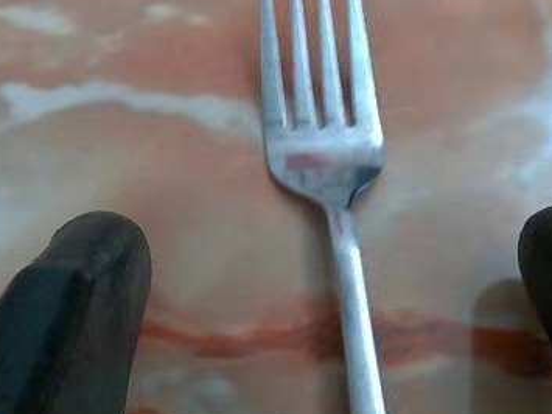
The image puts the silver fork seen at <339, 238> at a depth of 4.6 in.
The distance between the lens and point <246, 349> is 4.2 in.
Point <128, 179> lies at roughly 5.0 in from the camera.
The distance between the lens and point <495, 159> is 5.0 in.
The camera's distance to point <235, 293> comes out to 4.4 in.
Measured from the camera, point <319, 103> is 5.3 in away.
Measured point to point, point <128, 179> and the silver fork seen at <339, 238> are 1.8 in apart.
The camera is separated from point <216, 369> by 4.1 in.
